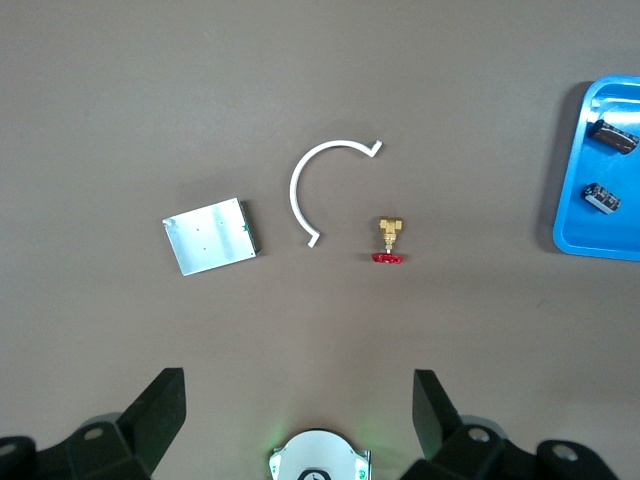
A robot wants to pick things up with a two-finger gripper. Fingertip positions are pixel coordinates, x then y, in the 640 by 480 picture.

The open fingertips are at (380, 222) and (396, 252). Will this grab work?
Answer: No

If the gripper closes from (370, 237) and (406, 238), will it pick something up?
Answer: Yes

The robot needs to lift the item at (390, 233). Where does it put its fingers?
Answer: [[375, 238], [399, 238]]

